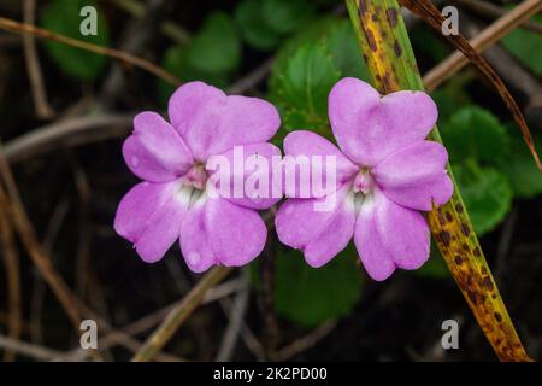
Input: Which of the pink flower at (370, 180) and the serrated leaf at (307, 87) is at the front, depth-wise?
a: the pink flower
b: the serrated leaf
Output: a
Input: Sanity check: how long is the flower petal at (377, 120) really (millimetres)?
Output: 22 mm
Input: Teleop here, how wide is the pink flower at (370, 180) so I can set the jaws?
a: 61 mm
b: 24 mm
c: 38 mm
Output: c
Input: hey which is further back, the dried brown stem at (180, 315) or the flower petal at (377, 120)
a: the flower petal
b: the dried brown stem
Output: b
